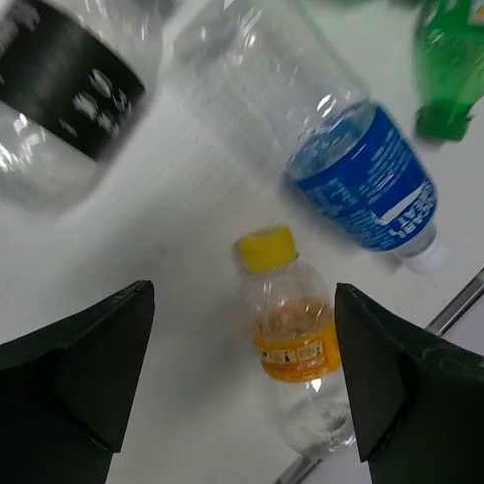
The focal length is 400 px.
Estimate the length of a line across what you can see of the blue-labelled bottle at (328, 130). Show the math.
Real size ≈ 7.8 cm
Endpoints: (281, 170), (369, 97)
Apparent size = √((369 − 281)² + (170 − 97)²) = 114 px
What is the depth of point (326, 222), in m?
0.274
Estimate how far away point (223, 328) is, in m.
0.267
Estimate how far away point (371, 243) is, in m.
0.238
